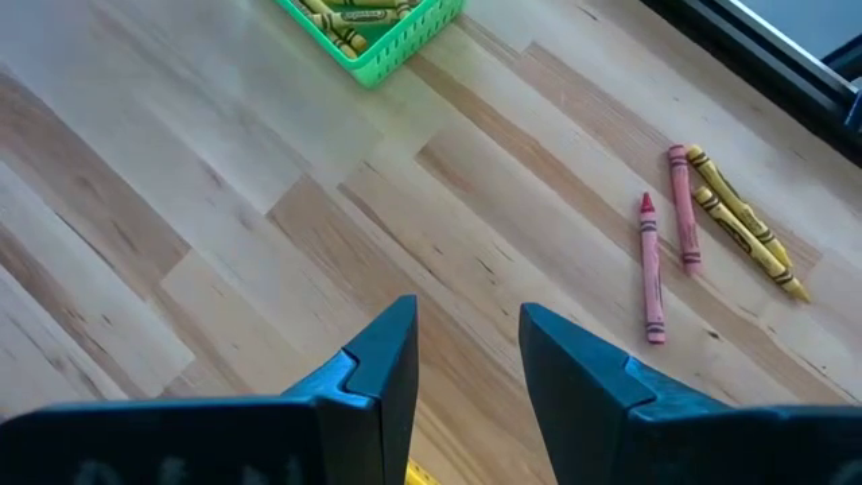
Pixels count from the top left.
If the reddish crayon at (x=687, y=227) is the target, is a leftward correction in the camera view the wrong move? -> yes
Were the yellow crayon at (x=717, y=209) exchanged with an item placed at the very middle of the picture, in which direction, left or right, would the yellow crayon at (x=717, y=209) be carried? -> left
